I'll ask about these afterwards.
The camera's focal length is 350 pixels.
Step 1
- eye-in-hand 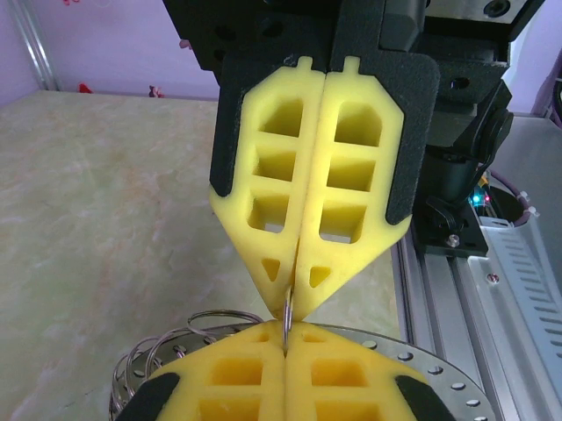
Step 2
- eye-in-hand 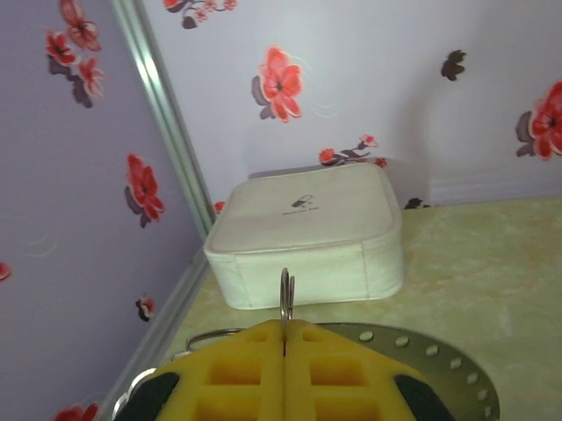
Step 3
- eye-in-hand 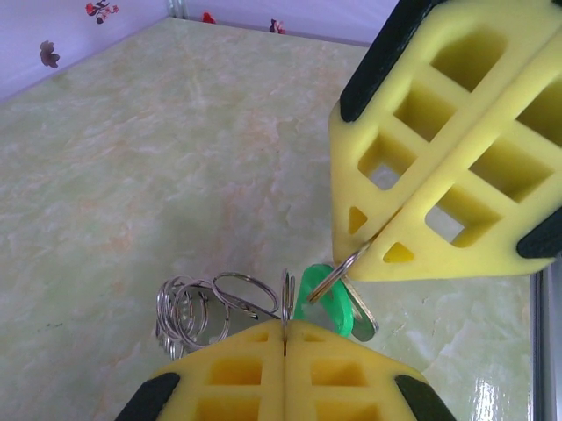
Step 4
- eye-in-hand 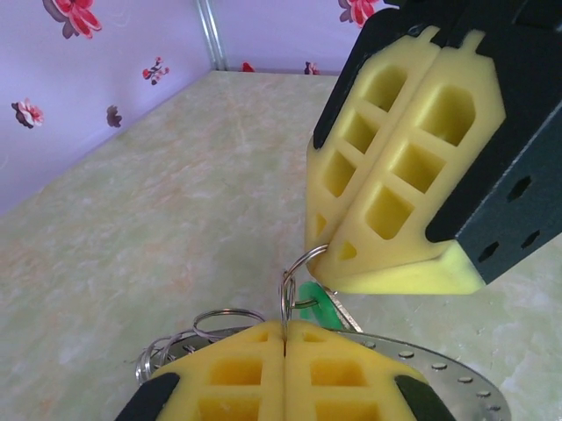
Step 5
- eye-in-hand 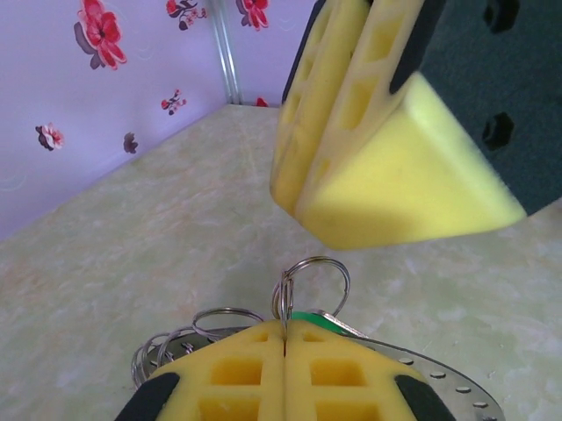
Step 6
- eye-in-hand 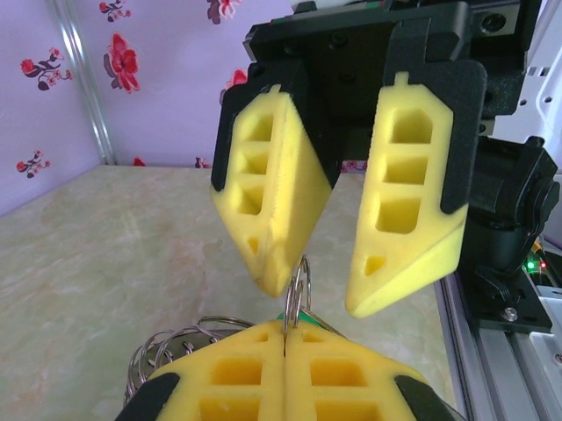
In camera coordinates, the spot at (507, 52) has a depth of 110 mm.
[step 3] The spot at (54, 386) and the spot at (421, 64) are 295 mm apart.
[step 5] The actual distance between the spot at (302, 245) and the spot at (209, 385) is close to 349 mm.
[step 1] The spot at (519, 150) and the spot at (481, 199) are 177 mm apart.
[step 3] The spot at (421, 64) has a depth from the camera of 64 mm.
